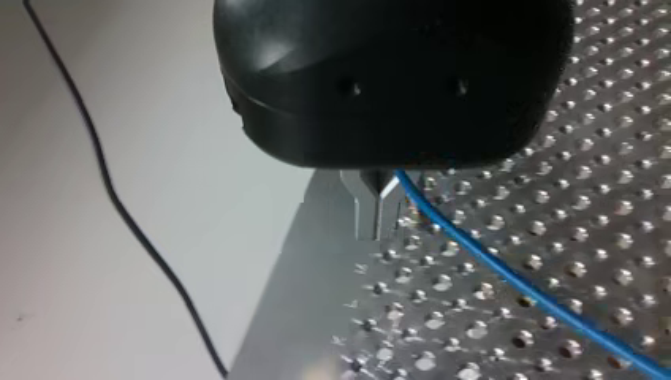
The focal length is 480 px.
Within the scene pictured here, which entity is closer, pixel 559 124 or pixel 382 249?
pixel 382 249

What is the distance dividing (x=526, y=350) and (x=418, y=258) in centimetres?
6.8

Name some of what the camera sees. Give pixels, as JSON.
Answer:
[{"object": "blue cable", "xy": [513, 279]}]

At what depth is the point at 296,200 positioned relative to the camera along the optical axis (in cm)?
30.3

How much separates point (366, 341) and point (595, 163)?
0.522 feet

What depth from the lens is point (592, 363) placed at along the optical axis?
0.693 ft

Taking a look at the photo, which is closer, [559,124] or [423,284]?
[423,284]

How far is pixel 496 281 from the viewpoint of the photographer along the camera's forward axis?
0.241 m

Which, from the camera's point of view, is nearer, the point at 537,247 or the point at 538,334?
the point at 538,334

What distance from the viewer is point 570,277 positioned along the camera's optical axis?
0.234 metres

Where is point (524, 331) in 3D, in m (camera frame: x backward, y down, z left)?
(-0.224, 0.059, -0.085)

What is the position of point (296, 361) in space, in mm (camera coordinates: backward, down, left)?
(-237, 77, 22)

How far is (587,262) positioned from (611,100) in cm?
11.1

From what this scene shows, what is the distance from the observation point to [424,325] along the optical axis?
235 millimetres

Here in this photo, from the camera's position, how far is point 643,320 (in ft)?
0.711

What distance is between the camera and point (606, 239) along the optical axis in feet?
0.791

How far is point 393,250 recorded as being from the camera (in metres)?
0.262

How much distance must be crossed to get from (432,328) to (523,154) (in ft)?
0.384
